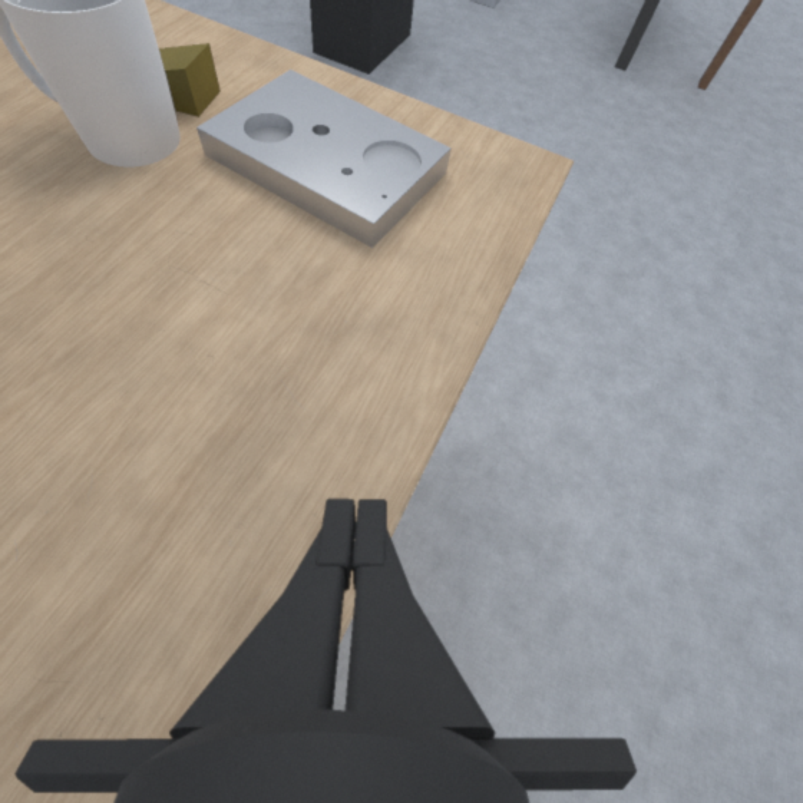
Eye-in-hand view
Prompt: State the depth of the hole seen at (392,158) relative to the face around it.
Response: 5 millimeters

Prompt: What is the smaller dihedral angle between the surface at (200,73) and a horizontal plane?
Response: 90°

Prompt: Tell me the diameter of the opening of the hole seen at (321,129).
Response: 16 millimeters

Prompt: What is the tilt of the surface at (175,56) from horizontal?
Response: 16°

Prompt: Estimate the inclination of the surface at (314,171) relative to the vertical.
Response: 90°

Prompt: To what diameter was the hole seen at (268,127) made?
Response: 44 millimeters

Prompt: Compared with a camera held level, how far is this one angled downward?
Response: 62°

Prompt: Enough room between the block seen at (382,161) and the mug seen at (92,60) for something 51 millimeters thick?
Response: nope

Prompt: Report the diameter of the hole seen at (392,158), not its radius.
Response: 53 millimeters

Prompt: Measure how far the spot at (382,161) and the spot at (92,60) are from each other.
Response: 223 millimeters

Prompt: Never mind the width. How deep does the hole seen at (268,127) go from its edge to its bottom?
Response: 12 millimeters

